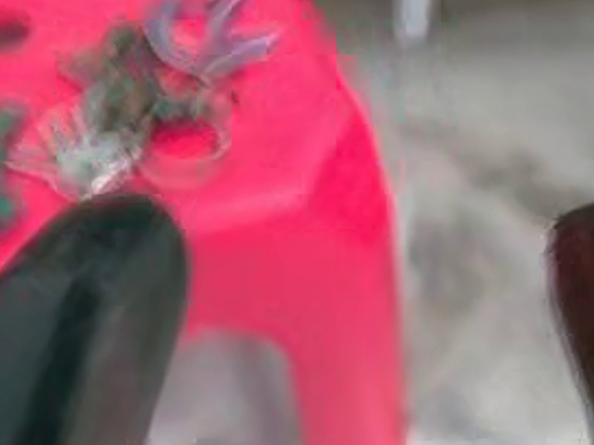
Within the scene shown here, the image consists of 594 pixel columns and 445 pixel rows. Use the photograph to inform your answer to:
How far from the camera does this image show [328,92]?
351 mm

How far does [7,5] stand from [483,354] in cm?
55.0

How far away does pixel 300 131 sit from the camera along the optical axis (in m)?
0.34

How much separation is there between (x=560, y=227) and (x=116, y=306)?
53 millimetres

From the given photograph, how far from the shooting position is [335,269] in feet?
1.17

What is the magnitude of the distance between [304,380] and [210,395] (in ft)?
1.28

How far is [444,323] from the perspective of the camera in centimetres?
82.2

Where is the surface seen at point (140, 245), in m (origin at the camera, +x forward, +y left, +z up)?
(0.085, 0.015, -0.002)

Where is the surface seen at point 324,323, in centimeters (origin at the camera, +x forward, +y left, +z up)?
(37.7, -1.2, -4.3)

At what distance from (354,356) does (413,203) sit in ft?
1.73

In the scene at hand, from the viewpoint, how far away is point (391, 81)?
1043 mm

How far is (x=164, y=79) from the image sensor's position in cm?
34.7

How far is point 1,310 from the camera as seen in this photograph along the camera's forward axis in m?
0.07

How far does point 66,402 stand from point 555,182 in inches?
36.10

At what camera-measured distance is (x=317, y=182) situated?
331mm

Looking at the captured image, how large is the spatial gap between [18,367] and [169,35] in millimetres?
310

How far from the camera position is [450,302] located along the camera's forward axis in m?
0.84

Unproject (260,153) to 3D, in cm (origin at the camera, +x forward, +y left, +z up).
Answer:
(33.0, 1.3, 2.5)
